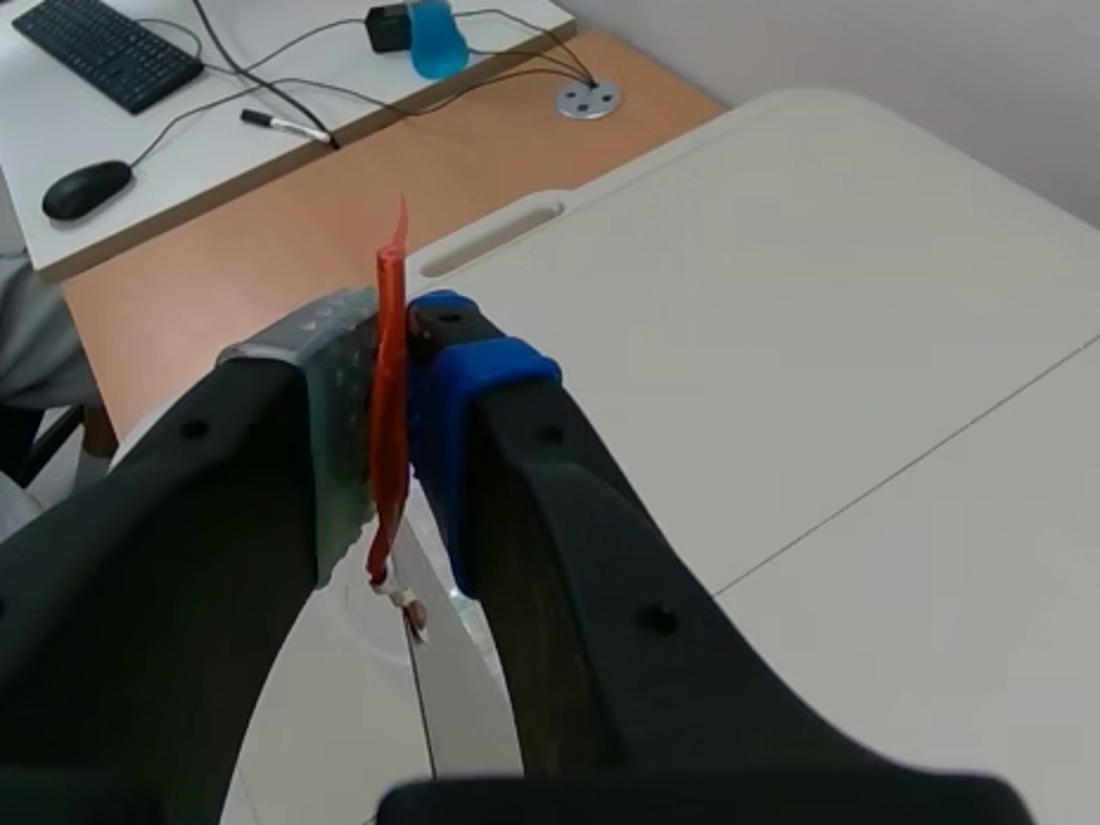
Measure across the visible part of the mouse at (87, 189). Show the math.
Real size ~ 10.1 cm
Edge pixels: (46, 210), (129, 169)
Apparent size = sqrt((129 - 46)**2 + (210 - 169)**2) = 93 px
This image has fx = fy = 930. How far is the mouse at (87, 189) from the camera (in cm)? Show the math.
Depth = focal length * real size / apparent size = 930 * 10.1 / 93 = 101.0 cm
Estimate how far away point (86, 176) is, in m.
1.05
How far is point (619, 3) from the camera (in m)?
1.09
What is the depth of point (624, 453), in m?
0.47
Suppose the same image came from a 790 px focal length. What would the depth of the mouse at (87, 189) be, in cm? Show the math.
Depth = focal length * real size / apparent size = 790 * 10.1 / 93 = 85.8 cm
